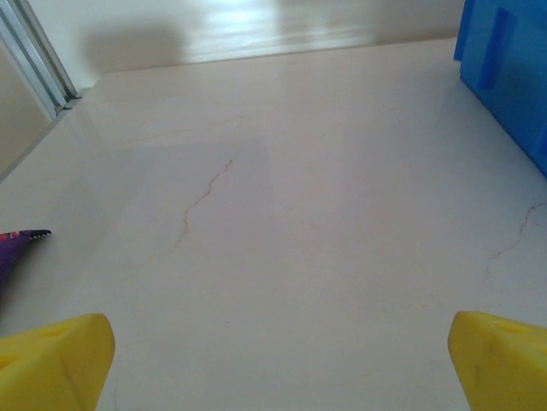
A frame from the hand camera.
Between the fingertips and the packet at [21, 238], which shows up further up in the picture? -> In the picture, the packet at [21, 238] appears further up.
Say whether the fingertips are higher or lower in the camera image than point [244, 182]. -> In the camera image, the fingertips appear lower than point [244, 182].
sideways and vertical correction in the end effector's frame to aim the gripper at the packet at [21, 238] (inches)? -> It's 6.3 inches left and 1.5 inches down in the gripper's frame.
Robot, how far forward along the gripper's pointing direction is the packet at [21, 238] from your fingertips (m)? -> 0.108 metres ahead.
